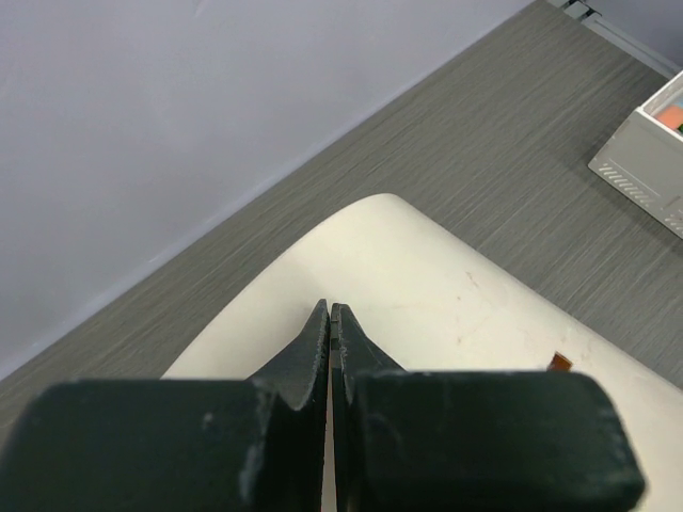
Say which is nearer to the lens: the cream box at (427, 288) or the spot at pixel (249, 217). The cream box at (427, 288)
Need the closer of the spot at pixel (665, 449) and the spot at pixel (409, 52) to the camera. The spot at pixel (665, 449)
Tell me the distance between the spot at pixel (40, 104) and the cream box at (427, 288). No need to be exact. 260 mm
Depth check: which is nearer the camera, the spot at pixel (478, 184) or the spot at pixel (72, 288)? The spot at pixel (72, 288)
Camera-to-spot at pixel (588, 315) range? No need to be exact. 396 mm
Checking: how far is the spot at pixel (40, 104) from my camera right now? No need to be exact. 253 mm
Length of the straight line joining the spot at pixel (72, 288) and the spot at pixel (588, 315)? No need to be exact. 487 mm
